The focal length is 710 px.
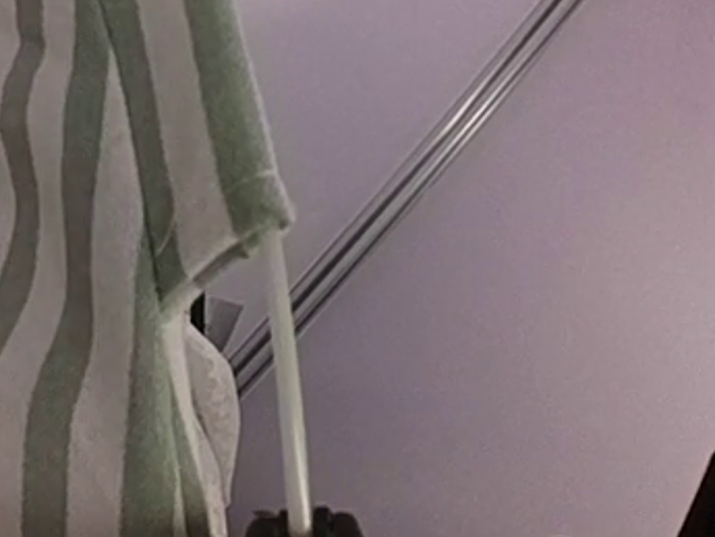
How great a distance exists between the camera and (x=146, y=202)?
0.342ft

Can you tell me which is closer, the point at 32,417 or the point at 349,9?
the point at 32,417

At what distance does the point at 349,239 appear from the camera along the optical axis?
0.795m

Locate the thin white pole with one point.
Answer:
(282, 361)

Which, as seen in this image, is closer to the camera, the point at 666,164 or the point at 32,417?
the point at 32,417

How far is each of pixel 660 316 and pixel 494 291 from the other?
17.8 centimetres

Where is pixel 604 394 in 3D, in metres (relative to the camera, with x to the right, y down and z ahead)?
(0.248, 0.130, 0.679)

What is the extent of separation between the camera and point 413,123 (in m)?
0.750

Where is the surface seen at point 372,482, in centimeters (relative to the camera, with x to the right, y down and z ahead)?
(1.8, 23.0, 74.2)

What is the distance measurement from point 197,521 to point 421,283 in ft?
2.248

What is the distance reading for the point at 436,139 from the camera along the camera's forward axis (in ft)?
2.575

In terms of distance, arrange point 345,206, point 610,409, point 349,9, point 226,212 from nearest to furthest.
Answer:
1. point 226,212
2. point 349,9
3. point 610,409
4. point 345,206

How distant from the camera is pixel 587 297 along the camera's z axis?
2.326ft

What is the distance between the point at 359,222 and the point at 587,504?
0.392 m

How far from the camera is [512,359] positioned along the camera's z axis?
72.2 cm

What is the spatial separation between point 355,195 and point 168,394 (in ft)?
2.188

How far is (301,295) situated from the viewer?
799 mm

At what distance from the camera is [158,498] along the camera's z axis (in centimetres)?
10.1
